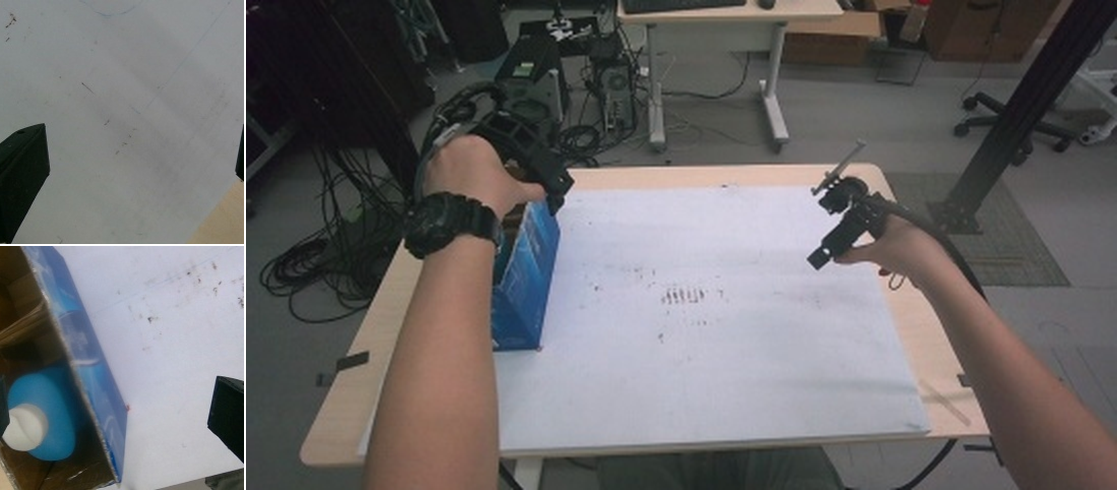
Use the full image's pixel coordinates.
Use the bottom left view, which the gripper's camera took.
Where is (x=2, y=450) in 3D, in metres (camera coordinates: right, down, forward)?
(-0.109, 0.076, 0.186)

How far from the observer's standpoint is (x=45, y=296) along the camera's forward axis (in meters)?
0.154

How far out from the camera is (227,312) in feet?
1.045

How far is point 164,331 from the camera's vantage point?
0.323m

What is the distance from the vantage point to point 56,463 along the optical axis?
25.7cm

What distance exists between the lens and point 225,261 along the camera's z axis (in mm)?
307

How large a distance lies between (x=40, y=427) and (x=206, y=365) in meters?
0.257

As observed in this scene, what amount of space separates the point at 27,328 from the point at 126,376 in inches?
6.57

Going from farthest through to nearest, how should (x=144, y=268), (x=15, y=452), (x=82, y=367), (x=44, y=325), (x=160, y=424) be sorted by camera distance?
(x=160, y=424) → (x=144, y=268) → (x=44, y=325) → (x=15, y=452) → (x=82, y=367)

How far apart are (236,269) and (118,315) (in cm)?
15.9

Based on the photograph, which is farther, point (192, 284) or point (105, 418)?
point (192, 284)

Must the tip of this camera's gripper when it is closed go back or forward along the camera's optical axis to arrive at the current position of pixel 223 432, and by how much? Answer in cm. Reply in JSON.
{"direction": "back", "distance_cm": 2.0}

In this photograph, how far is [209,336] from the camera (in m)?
0.324

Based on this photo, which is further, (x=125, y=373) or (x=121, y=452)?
(x=125, y=373)

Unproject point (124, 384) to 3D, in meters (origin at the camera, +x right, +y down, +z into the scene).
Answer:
(0.002, 0.025, 0.337)

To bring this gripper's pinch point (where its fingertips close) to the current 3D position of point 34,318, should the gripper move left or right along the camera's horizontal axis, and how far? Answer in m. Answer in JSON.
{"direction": "left", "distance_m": 0.065}

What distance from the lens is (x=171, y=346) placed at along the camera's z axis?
1.072 ft

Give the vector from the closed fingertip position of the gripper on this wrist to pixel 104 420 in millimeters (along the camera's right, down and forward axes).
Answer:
(-6, 37, 73)

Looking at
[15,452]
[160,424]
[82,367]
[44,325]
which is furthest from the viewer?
[160,424]

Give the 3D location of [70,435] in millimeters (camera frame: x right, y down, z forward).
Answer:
(-43, 57, 180)

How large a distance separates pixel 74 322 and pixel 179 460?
27.5 centimetres

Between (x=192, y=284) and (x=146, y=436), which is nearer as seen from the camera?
(x=192, y=284)

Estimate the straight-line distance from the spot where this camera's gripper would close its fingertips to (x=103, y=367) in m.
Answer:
0.164

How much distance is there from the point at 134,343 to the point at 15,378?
0.171m

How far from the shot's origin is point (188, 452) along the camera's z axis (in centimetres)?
35.7

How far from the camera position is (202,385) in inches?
13.26
